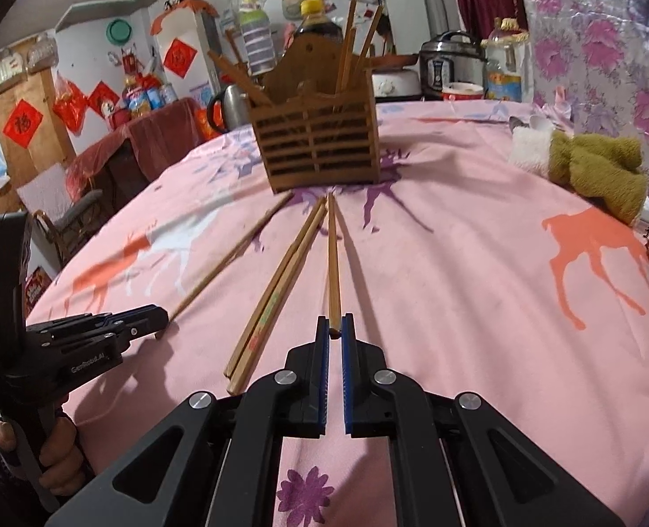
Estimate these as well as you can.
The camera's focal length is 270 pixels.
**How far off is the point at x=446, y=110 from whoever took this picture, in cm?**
53cm.

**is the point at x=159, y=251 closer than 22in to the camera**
Yep.

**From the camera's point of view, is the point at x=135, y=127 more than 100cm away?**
Yep.

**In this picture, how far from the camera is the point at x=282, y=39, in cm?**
175cm.

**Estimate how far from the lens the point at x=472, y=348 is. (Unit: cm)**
13cm.

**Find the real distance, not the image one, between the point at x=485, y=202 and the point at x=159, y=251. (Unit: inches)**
15in.

